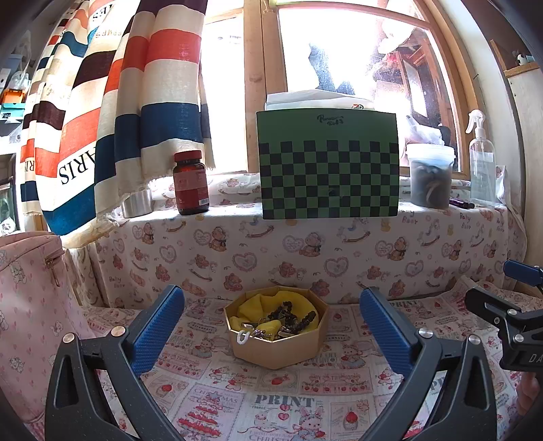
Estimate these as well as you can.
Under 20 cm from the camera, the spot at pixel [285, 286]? no
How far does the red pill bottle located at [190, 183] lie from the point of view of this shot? about 30.4 cm
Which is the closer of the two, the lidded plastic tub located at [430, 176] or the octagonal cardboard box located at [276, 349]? the octagonal cardboard box
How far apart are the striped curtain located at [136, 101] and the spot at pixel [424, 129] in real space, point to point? about 62.3 cm
